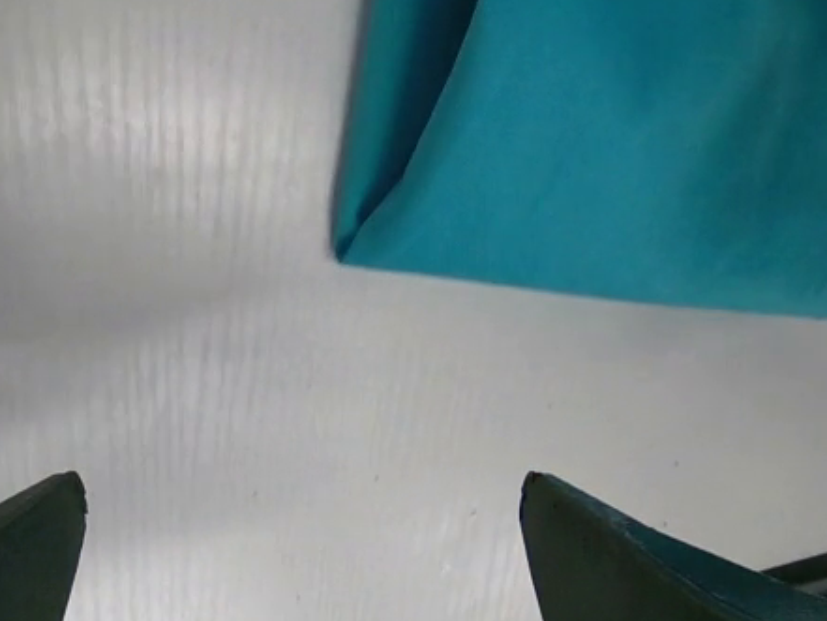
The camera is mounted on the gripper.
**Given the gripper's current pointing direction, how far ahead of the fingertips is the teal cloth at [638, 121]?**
10.9 centimetres

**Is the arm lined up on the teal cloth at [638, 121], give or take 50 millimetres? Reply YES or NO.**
NO

